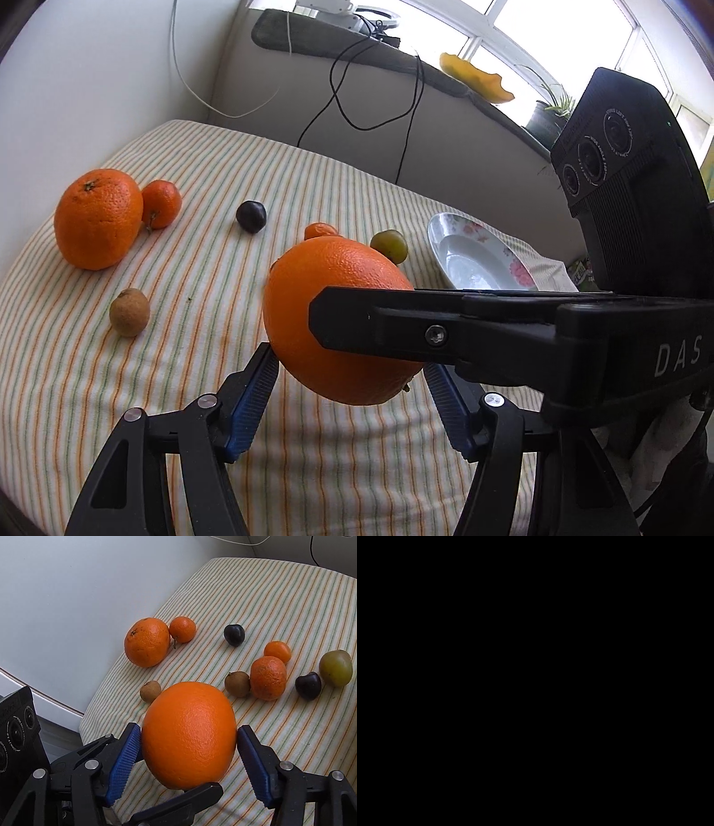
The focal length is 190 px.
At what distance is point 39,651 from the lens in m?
0.25

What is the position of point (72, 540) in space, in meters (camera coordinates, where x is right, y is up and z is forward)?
(-0.172, 0.222, 0.203)

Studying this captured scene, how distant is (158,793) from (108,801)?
0.12 m

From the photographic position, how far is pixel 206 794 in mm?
87

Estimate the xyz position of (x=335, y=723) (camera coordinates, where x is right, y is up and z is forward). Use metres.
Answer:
(0.128, -0.036, 0.113)

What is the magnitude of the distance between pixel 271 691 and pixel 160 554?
318 mm

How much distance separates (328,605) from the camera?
0.16 meters

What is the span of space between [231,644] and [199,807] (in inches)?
6.76

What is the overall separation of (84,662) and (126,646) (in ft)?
0.39

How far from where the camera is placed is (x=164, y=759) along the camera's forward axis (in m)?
0.10

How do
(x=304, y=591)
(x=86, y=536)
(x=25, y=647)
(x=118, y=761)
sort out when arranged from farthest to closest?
(x=25, y=647) → (x=86, y=536) → (x=304, y=591) → (x=118, y=761)

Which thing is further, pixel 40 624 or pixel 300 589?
pixel 40 624

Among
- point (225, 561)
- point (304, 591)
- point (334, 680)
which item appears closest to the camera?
point (334, 680)

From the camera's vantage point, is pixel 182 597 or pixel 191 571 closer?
pixel 182 597

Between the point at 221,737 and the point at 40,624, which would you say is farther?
the point at 40,624

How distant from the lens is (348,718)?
0.351ft

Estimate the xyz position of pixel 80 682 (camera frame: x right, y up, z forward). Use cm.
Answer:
(-18.6, -0.3, 32.5)

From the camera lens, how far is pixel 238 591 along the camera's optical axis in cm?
25.0

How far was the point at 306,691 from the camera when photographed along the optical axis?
129 millimetres

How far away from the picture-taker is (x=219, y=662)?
0.692 ft

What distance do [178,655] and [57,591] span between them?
222 millimetres

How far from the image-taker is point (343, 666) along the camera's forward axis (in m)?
0.11

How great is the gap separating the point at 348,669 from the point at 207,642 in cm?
16.8
